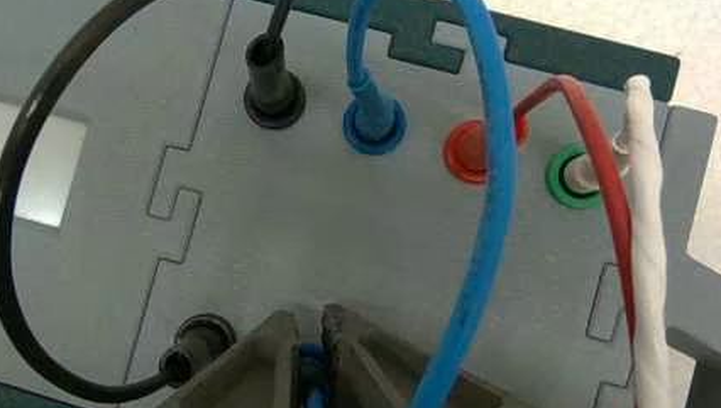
camera range to the red plug at pixel x=469, y=146: 15.9 centimeters.
distance from camera to the green socket at pixel x=571, y=173: 15.9 centimeters.
3D dist the spot at x=555, y=248 to the green socket at pixel x=571, y=173: 1.6 centimeters.
Euclidean distance the red plug at pixel x=469, y=146 to the spot at x=303, y=298: 4.9 centimeters.
